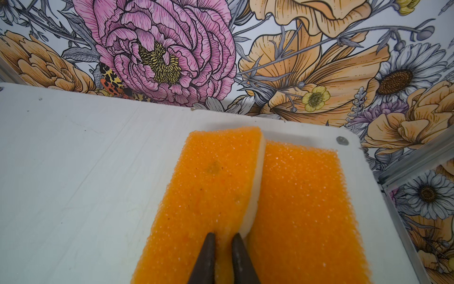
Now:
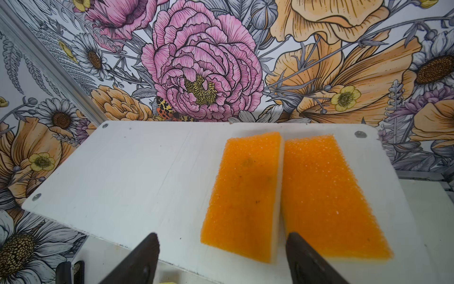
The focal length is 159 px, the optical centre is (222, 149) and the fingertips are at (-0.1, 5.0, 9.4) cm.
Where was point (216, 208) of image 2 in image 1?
[163, 238]
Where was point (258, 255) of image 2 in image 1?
out of view
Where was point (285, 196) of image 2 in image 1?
[260, 221]
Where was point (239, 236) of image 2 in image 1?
out of view
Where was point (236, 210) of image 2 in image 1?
[192, 245]
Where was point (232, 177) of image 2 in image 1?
[189, 188]
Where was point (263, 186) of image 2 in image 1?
[232, 207]
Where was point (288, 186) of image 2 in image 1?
[266, 207]
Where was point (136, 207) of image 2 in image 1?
[25, 229]
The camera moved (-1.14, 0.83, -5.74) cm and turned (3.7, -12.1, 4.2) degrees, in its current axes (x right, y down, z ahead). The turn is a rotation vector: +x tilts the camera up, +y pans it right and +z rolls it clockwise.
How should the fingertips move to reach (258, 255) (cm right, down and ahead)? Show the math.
Same point in image 1: out of view, so can't triangulate
Depth by eye ≈ 12.5 cm
Right of the camera ≈ 2.9 cm
Down from the camera ≈ 7.8 cm
Offset = (right, down, depth) − fingertips = (2.9, 7.8, 12.5) − (-0.1, 5.0, 9.4) = (3.0, 2.8, 3.1) cm
Between the fingers? no
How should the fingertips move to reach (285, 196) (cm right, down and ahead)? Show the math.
Same point in image 1: (260, 221)
Lens distortion: small
With the camera's turn undone = (260, 221) rotated by (-3.7, 12.1, -4.2) degrees = (306, 236)
Parallax in y = 236 − 196 = 40 px
Pixels from centre = 236 − 149 = 87 px
Depth = (focal length × move down − pixels from centre × move ahead) ÷ parallax = (159 × 0.83 − 87 × (-5.74)) ÷ 40 = (131.97 − (-499.38)) ÷ 40 = 631.35 ÷ 40 = 15.8 cm
Right of the camera ≈ 6.3 cm
Down from the camera ≈ 4.3 cm
Offset = (right, down, depth) − fingertips = (6.3, 4.3, 15.8) − (-0.1, 5.0, 9.4) = (6.4, -0.7, 6.4) cm
Between the fingers? no
